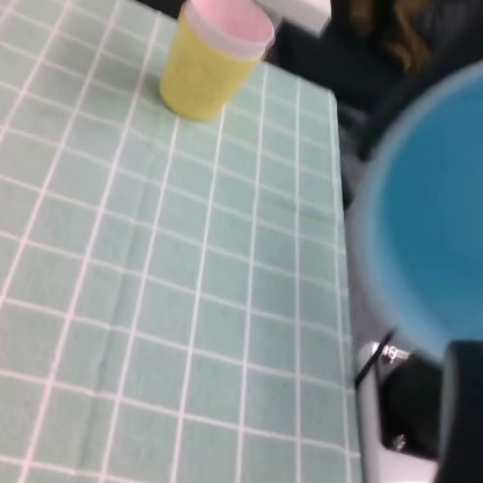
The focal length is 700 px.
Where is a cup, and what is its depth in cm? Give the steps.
Position in the image: (222, 39)
Endpoints: (175, 39), (252, 71)
Span in the image = sqrt((252 - 175)**2 + (71 - 39)**2) = 83 px
Actual span ~ 6.7 cm
Depth = focal length * actual span / span in the image = 700 * 6.7 / 83 = 56.5 cm
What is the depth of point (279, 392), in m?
0.471
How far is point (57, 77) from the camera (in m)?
0.573
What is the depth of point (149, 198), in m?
0.533
